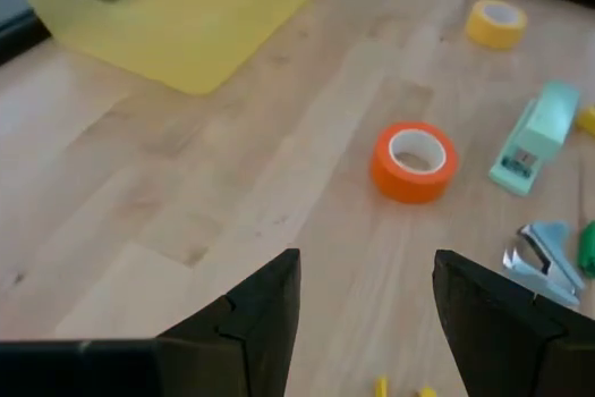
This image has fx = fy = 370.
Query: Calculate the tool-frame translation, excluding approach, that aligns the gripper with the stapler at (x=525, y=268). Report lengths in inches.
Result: You'd move 4.2 inches right and 2.4 inches down.
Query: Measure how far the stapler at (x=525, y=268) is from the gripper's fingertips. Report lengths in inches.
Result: 6.1 inches, roughly.
